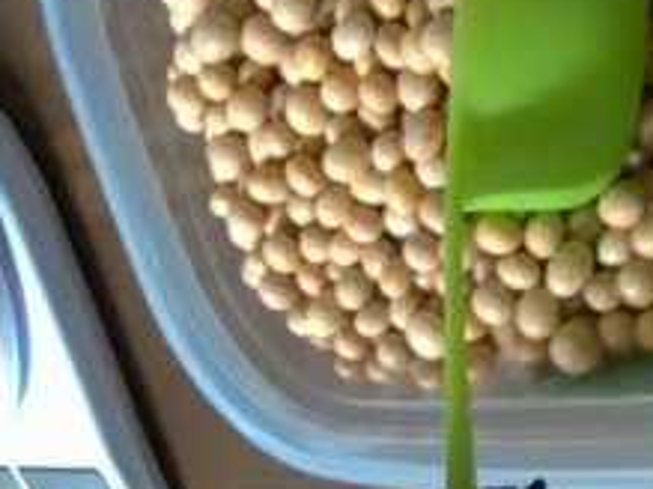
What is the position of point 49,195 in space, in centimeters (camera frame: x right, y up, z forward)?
(-9.0, 1.6, 33.4)

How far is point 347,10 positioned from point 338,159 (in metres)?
0.022

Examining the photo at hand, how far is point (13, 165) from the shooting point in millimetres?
327

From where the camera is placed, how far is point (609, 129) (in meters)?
0.118

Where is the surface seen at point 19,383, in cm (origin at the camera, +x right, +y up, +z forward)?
(-10.2, -4.7, 34.1)

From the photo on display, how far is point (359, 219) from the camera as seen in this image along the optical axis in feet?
0.480

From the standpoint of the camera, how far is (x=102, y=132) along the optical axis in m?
0.168

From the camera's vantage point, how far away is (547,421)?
0.124 m

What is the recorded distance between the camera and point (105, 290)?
336 millimetres

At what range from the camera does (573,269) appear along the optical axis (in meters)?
0.128

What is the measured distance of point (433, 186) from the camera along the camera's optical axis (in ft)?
0.452

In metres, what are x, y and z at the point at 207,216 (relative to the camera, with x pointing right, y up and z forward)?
(-0.020, 0.005, 0.169)

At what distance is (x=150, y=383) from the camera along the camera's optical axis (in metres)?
0.335

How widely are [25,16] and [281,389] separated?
206mm

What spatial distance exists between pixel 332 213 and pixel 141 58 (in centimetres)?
4.5
